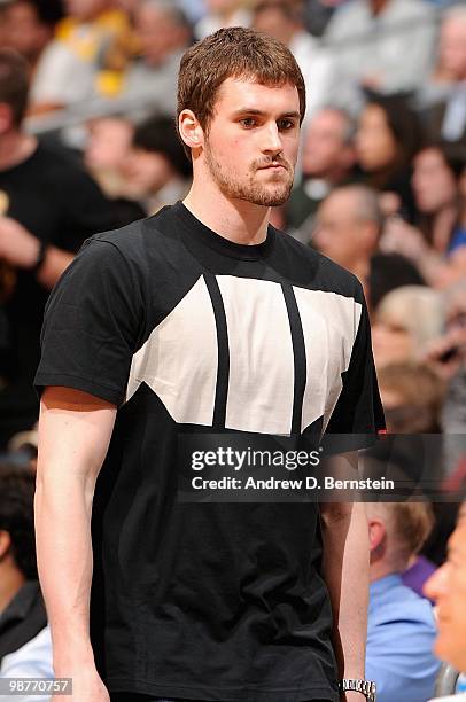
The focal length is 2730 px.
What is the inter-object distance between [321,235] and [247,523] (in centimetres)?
880

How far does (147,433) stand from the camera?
4.72 meters

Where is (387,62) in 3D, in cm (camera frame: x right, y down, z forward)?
(87, -162, 1534)

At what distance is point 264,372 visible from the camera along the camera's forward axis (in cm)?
481

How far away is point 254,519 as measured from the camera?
471cm

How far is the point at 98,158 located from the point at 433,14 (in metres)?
2.40

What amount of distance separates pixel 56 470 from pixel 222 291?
19.6 inches

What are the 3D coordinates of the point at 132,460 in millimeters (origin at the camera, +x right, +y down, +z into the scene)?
(-174, 190, 4723)

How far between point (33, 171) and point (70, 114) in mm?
7040

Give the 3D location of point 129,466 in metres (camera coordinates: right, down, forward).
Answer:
(-0.18, 0.20, 4.72)

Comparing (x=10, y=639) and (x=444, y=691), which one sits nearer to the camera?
(x=444, y=691)

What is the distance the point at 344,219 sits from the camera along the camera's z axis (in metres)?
13.3

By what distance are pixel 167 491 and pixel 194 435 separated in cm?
11

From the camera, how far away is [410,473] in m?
6.37

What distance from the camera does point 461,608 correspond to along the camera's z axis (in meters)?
3.92

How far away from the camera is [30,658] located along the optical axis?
6.59 meters

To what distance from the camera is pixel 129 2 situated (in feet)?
60.6

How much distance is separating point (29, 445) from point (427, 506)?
299 cm

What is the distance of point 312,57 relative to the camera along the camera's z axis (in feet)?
51.4

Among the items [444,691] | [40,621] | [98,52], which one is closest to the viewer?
[444,691]

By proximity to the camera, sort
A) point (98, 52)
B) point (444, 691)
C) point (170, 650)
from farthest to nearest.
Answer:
point (98, 52)
point (444, 691)
point (170, 650)

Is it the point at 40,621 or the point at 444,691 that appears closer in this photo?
the point at 444,691

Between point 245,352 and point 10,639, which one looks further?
point 10,639
